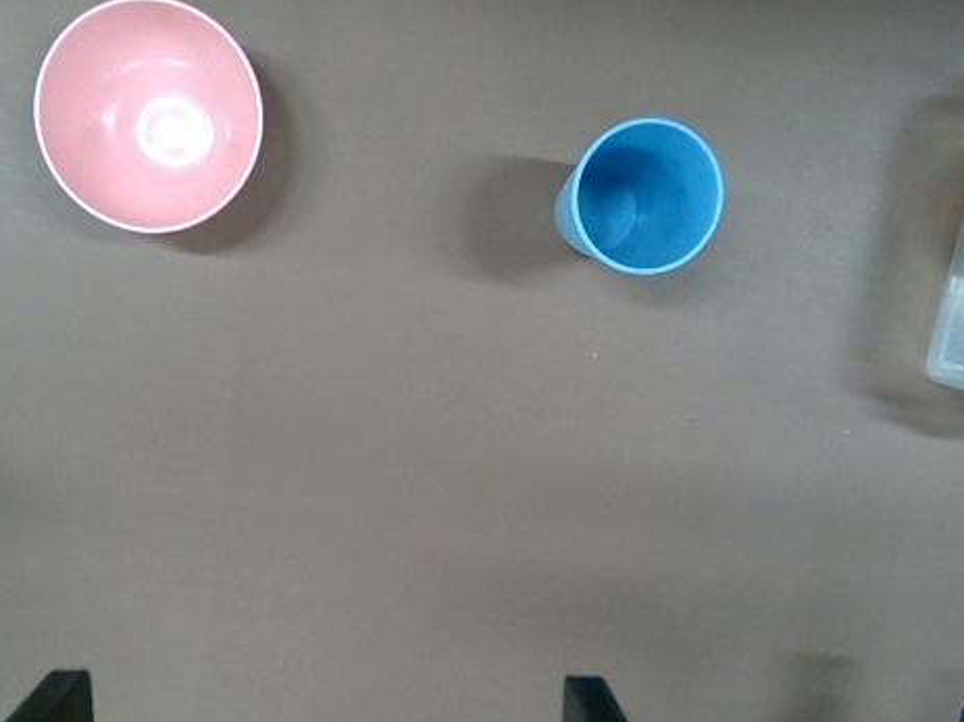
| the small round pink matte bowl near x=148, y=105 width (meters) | 0.135 |
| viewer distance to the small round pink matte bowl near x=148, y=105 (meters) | 0.515 |
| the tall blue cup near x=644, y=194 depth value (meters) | 0.524 |
